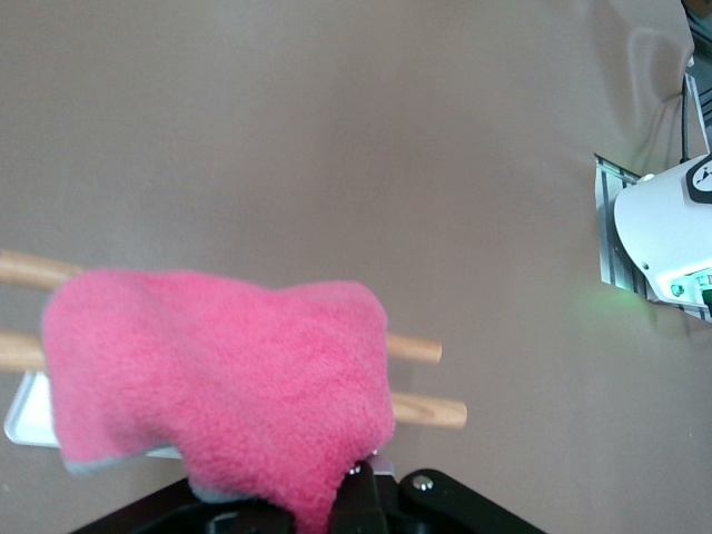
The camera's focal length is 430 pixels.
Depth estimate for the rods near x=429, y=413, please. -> 8.7 inches
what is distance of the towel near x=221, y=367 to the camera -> 5.6 inches
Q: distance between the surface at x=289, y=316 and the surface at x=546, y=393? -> 13.2 inches
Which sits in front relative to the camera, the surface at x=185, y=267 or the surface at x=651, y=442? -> the surface at x=185, y=267
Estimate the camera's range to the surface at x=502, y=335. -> 16.5 inches
